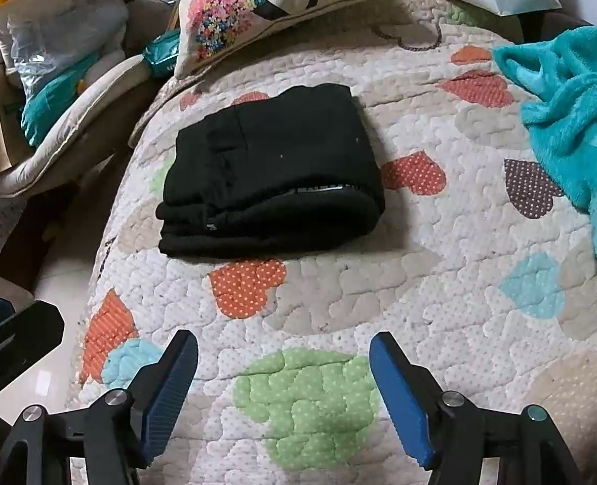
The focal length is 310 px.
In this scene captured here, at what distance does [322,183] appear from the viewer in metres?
0.21

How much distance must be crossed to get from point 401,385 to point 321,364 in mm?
107

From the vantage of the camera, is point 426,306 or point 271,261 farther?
point 271,261

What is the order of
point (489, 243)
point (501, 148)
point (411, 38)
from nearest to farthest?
point (489, 243) → point (501, 148) → point (411, 38)

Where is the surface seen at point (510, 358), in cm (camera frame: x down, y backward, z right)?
(7.1, -15.4, 13.5)

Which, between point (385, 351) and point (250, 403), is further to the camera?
point (250, 403)

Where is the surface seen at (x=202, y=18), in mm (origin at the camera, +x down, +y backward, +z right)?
(-360, -387, -146)

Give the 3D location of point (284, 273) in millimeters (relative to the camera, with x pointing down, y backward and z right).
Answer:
(23, -237, -11)

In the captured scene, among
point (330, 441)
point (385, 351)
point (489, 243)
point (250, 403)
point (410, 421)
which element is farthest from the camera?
point (489, 243)

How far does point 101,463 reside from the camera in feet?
0.15

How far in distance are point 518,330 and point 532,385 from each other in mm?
39

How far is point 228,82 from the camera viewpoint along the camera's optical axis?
443mm

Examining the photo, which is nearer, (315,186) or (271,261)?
(315,186)

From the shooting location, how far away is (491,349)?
0.16 meters

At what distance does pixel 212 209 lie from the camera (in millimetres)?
234

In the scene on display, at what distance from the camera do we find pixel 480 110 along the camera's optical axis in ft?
0.93

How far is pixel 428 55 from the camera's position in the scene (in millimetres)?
374

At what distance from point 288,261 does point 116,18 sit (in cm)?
84.0

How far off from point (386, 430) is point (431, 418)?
10.3 centimetres

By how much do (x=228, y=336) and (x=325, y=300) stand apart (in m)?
0.07

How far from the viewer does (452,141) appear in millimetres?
275

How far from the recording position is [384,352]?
0.10 meters

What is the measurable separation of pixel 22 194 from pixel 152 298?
2.288 feet
